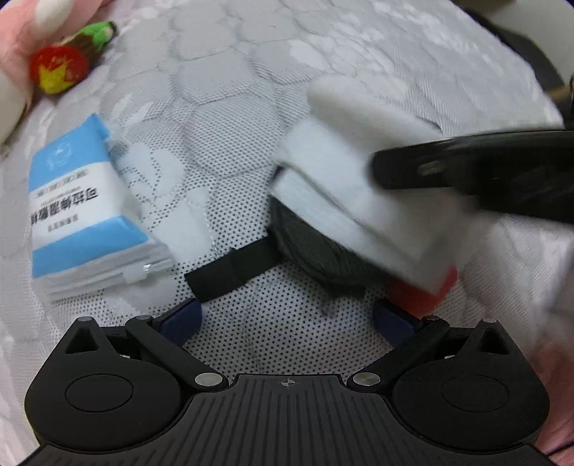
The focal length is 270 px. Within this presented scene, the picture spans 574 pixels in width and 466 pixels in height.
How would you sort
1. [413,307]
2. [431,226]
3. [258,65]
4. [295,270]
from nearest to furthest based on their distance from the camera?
1. [431,226]
2. [413,307]
3. [295,270]
4. [258,65]

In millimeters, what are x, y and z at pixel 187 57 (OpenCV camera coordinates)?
(-96, -172, 199)

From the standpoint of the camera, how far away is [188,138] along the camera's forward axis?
0.553ft

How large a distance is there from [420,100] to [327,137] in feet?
0.479

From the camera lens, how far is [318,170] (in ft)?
0.403

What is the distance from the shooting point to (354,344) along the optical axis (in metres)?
0.138

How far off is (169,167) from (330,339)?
14.5 centimetres

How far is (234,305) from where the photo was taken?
140mm

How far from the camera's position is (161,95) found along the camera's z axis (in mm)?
180

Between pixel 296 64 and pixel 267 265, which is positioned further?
pixel 296 64

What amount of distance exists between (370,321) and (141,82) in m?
0.262

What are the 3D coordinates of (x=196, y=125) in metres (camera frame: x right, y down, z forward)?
(-0.066, -0.081, 0.172)

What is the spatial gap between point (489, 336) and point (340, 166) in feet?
0.318

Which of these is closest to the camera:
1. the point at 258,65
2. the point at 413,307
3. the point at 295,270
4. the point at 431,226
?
the point at 431,226

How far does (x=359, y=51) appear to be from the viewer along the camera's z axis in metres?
0.213

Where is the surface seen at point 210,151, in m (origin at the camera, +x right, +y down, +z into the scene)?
(-0.052, -0.058, 0.167)

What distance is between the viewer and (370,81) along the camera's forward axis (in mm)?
198

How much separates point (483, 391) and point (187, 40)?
0.331 metres

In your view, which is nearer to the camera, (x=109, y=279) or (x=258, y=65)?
(x=109, y=279)

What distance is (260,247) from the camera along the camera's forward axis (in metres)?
0.144

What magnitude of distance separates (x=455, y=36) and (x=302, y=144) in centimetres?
38.6

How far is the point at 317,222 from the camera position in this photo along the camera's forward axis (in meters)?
0.124

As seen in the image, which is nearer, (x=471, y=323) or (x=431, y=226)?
(x=431, y=226)
